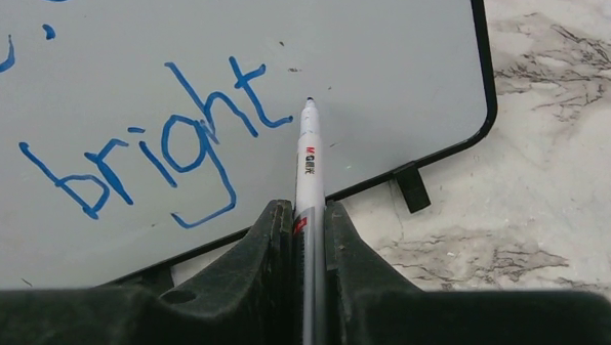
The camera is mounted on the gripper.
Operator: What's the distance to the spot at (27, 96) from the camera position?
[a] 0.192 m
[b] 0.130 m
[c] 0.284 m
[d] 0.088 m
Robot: a
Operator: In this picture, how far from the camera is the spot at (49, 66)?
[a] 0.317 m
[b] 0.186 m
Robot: b
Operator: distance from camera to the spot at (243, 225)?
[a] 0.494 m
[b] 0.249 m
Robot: b
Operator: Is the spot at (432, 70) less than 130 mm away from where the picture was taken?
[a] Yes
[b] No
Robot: b
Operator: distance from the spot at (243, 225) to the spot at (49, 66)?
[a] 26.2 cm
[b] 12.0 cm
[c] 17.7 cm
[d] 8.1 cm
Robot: b
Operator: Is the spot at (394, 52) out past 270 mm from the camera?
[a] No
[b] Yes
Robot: a
